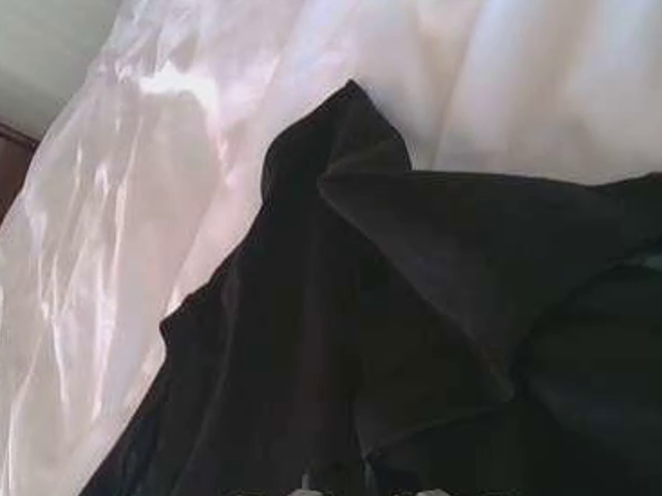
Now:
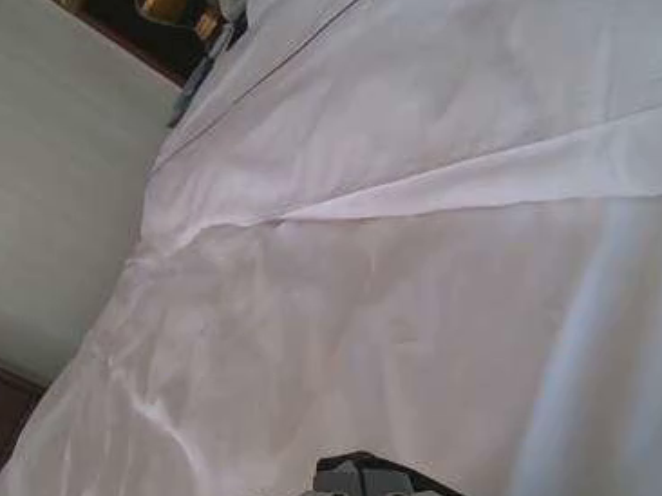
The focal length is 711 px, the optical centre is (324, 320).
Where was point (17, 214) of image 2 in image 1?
out of view
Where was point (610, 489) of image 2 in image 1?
out of view
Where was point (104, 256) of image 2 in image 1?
[104, 10]
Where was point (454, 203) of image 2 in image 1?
out of view
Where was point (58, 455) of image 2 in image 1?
[70, 159]
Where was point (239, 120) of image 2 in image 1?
out of view
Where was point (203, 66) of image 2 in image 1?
out of view
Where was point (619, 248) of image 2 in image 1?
out of view
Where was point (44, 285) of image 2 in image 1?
[43, 41]
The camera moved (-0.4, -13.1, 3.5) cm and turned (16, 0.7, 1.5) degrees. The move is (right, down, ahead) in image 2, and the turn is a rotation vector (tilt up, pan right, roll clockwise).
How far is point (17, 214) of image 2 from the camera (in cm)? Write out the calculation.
In image 1: out of view, so can't triangulate
Depth ≈ 317.1 cm
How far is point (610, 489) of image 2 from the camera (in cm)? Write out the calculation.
In image 1: out of view, so can't triangulate
Depth ≈ 24.7 cm
